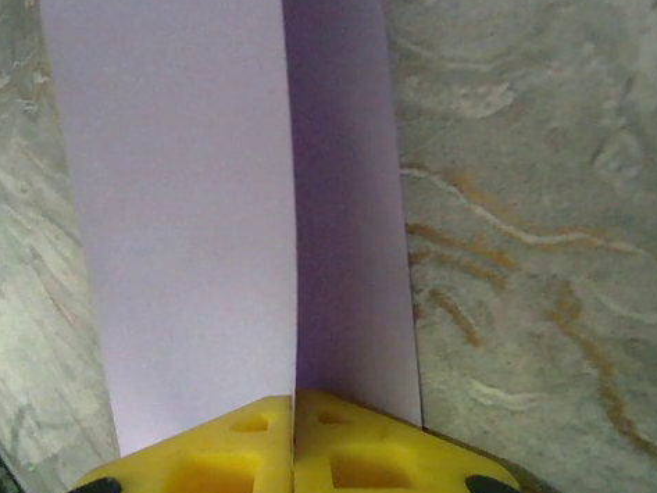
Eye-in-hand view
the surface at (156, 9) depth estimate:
9.4 centimetres
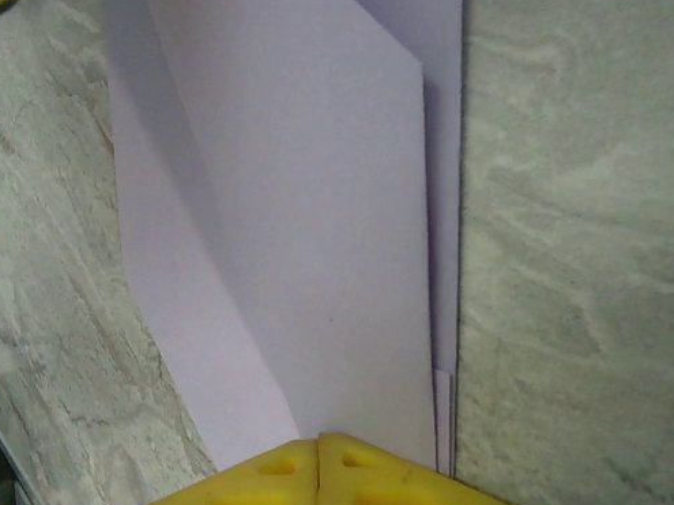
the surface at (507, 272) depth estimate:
6.7 centimetres
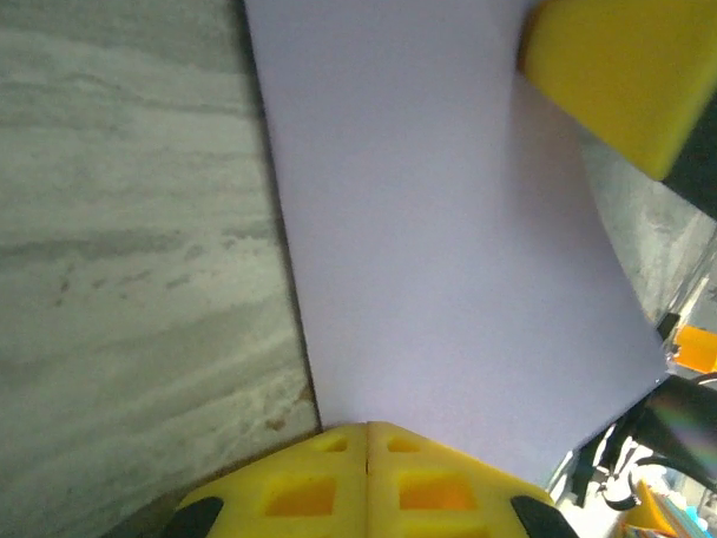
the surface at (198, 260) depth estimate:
6.1 centimetres
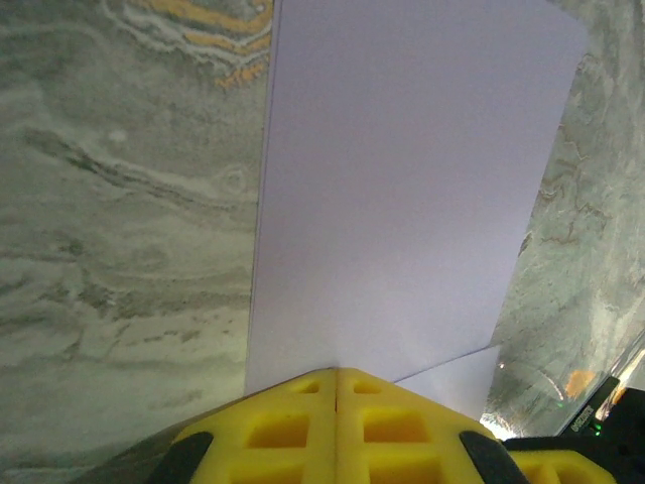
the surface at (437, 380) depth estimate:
13.1 centimetres
